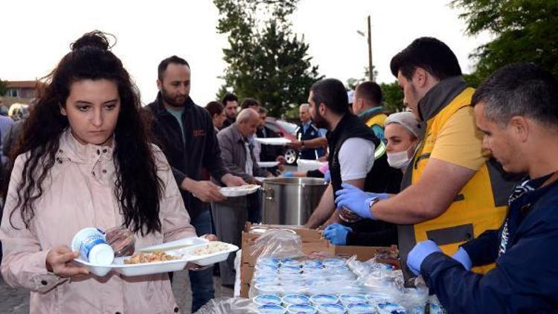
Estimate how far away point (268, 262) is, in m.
2.52
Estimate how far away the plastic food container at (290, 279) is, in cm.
225.6
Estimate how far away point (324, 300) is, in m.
1.99
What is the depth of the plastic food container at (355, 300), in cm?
198.9
